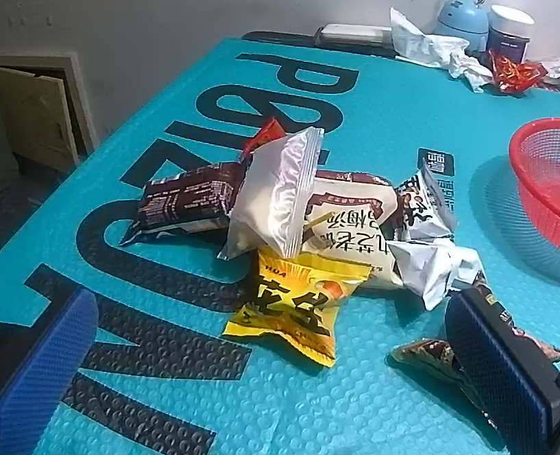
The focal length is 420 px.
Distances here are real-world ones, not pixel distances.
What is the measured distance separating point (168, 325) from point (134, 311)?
27 mm

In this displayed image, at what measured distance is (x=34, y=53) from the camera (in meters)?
0.860

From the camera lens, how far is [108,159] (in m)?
0.387

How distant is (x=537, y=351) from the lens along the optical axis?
0.080m

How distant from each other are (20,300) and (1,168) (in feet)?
3.121

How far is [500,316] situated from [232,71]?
20.06 inches

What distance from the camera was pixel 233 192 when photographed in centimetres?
30.0

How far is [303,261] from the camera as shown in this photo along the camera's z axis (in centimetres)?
27.4

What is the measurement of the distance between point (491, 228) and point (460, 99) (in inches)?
9.29

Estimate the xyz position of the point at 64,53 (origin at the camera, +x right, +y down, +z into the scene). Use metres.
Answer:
(-0.515, -0.400, 0.841)

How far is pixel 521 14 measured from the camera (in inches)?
20.38

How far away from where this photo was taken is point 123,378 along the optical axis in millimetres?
239

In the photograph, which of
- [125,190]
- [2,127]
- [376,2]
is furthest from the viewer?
[2,127]

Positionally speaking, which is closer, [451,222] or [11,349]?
[11,349]

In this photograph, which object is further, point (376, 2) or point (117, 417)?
point (376, 2)

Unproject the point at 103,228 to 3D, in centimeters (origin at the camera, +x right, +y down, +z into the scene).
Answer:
(-14.5, 0.4, 32.6)

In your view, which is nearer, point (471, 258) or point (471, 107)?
point (471, 258)

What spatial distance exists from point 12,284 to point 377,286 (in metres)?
0.268

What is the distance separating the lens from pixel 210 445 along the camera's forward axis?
0.702 ft

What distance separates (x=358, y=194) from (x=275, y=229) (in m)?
0.068

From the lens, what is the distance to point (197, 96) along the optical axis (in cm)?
48.3

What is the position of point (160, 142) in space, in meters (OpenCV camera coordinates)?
(-0.123, -0.086, 0.414)

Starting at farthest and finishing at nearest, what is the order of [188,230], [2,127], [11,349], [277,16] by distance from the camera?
1. [2,127]
2. [277,16]
3. [188,230]
4. [11,349]
